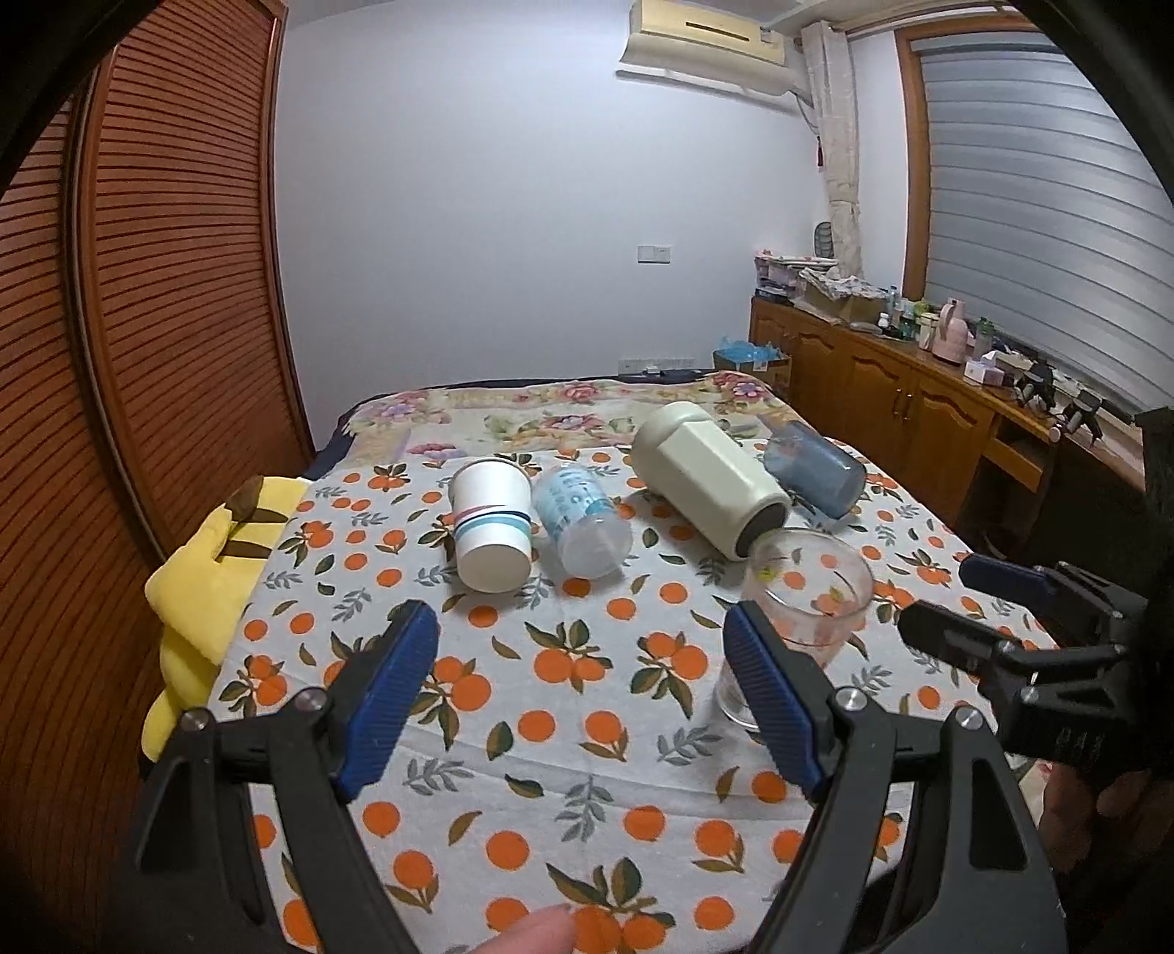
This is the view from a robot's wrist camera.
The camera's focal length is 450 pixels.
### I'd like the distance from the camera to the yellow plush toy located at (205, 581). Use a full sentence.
The depth of the yellow plush toy located at (205, 581) is 37.6 cm.

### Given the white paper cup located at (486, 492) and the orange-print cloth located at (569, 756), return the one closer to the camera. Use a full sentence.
Of the orange-print cloth located at (569, 756) and the white paper cup located at (486, 492), the one nearer the lens is the orange-print cloth.

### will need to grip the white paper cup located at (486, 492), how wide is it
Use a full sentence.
The estimated width of the white paper cup located at (486, 492) is 5.6 cm.

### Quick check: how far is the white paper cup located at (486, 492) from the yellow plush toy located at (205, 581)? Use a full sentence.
The segment joining the white paper cup located at (486, 492) and the yellow plush toy located at (205, 581) has a length of 38.2 cm.

